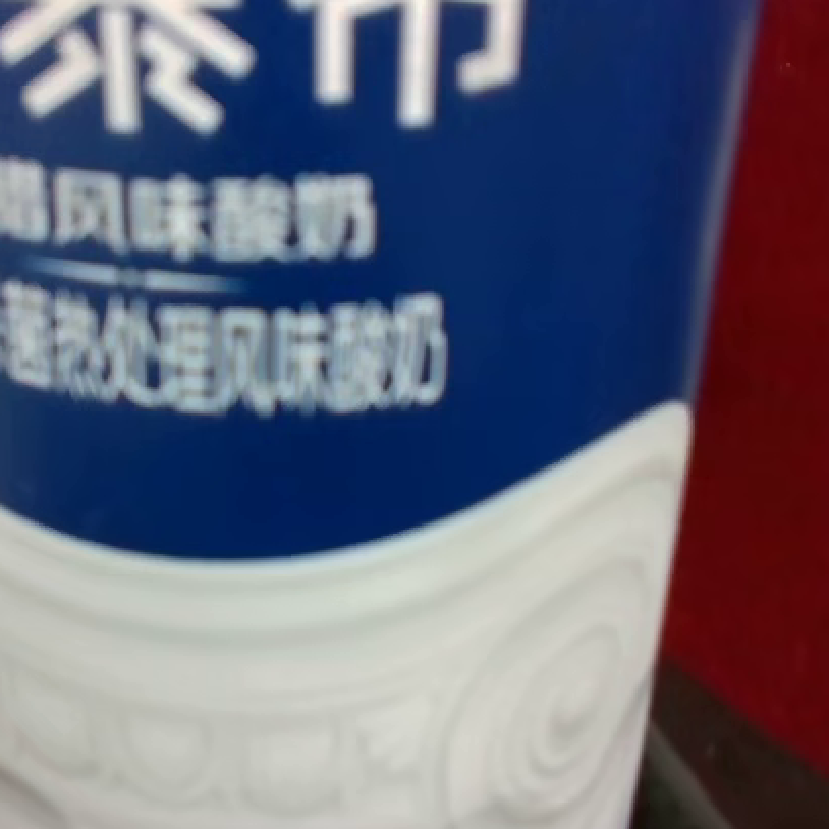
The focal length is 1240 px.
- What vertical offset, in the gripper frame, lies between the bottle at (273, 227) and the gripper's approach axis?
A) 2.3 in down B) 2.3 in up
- B
